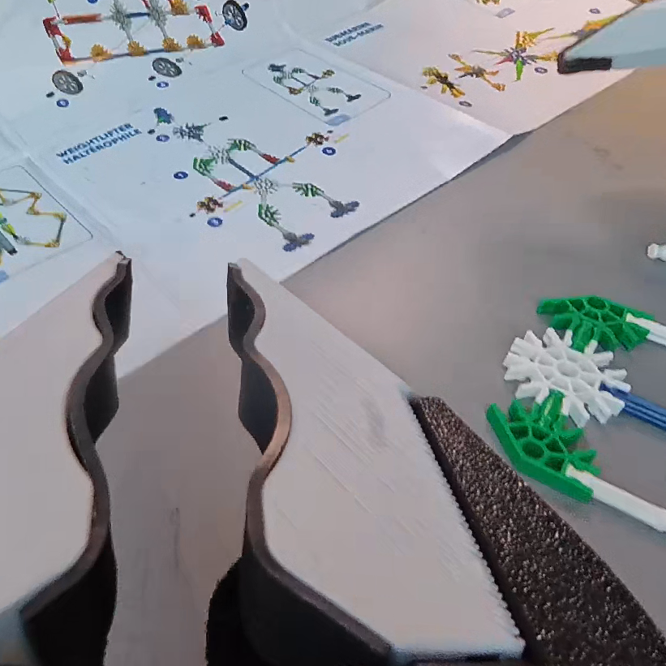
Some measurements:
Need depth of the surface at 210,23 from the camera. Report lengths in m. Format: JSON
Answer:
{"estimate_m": 0.377}
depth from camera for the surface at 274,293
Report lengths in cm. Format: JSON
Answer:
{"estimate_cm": 12.2}
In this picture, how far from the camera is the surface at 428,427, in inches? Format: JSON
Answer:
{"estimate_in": 3.8}
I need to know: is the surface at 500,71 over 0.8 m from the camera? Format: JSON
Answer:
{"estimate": false}
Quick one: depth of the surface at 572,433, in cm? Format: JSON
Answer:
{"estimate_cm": 22.8}
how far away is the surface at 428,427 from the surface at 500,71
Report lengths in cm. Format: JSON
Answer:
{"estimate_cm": 34.6}
